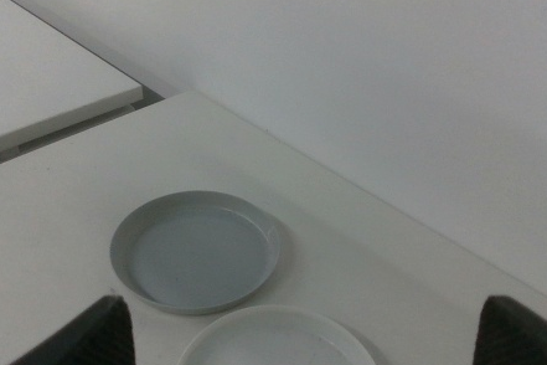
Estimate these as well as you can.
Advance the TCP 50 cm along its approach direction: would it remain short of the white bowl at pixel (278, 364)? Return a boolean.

False

